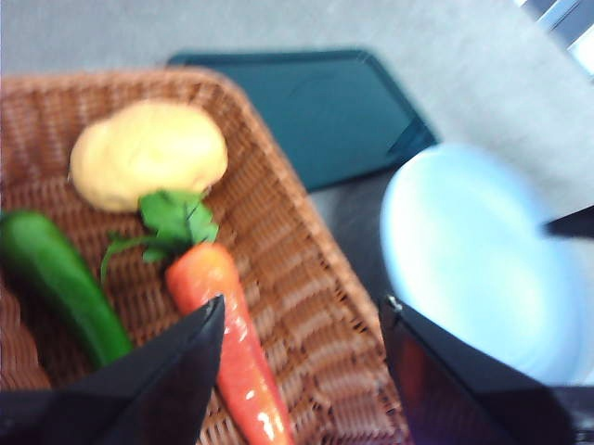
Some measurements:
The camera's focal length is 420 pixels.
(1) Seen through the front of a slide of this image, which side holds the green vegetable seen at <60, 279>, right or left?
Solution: left
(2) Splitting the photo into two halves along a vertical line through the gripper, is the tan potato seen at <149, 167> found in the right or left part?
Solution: left
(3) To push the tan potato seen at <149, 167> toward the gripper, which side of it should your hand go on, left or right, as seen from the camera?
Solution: left
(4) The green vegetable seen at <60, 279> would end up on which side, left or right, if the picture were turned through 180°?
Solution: right
